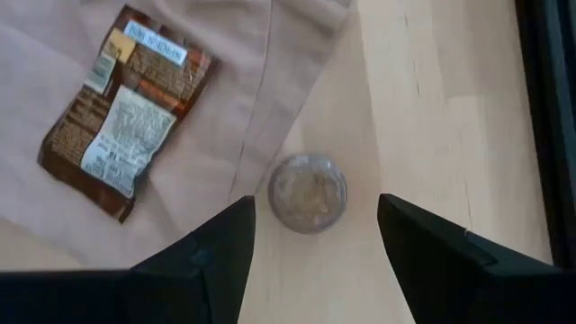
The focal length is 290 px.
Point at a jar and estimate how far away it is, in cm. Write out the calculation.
Pixel: (306, 193)
Edges: (307, 154), (307, 233)
Apparent size = 233 − 154 = 79 px
Actual size ≈ 3.8 cm
Distance from the camera = focal length × actual size / apparent size = 290 × 3.8 / 79 = 13.9 cm
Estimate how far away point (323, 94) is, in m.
0.19
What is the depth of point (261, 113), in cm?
19.3
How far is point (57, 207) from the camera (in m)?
0.20
